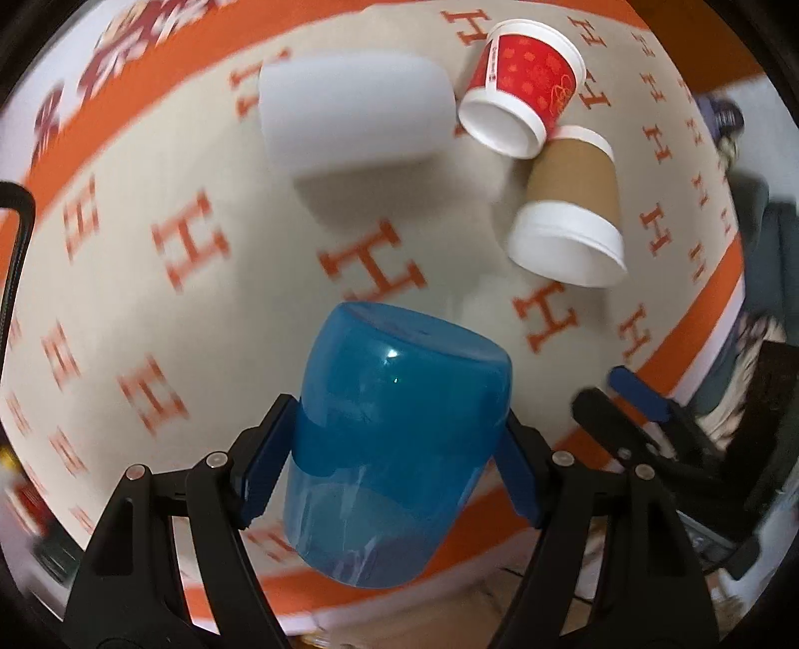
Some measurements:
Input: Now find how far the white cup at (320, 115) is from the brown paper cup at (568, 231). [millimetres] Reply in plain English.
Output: The brown paper cup at (568, 231) and the white cup at (320, 115) sit about 130 mm from each other.
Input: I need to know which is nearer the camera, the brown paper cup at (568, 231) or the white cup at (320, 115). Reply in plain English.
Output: In the comparison between the brown paper cup at (568, 231) and the white cup at (320, 115), the closer to the camera is the white cup.
